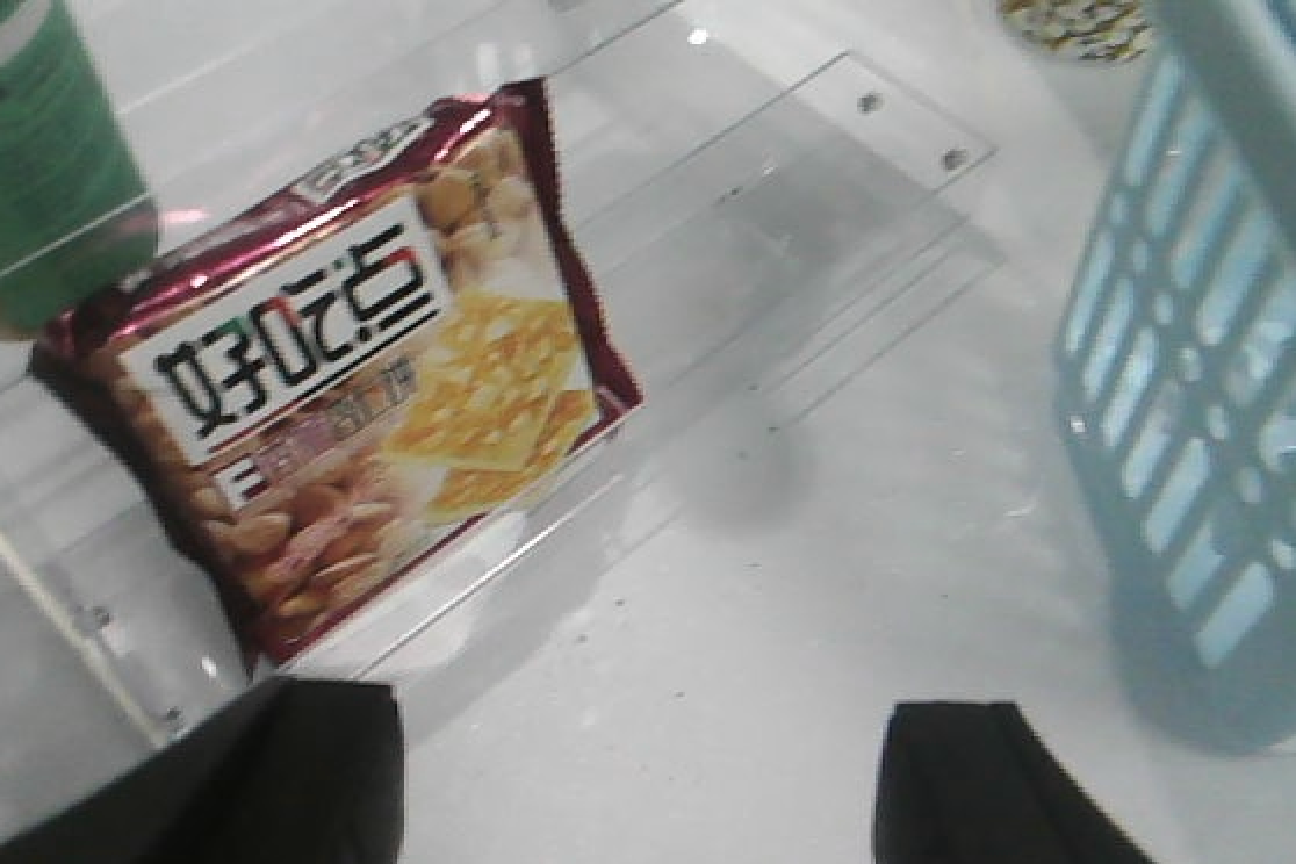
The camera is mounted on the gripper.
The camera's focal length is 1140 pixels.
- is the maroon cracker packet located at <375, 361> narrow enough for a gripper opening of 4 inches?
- Nope
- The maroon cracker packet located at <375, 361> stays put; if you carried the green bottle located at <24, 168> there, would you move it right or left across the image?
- Right
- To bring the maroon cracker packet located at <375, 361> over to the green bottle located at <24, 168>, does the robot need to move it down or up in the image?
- Up
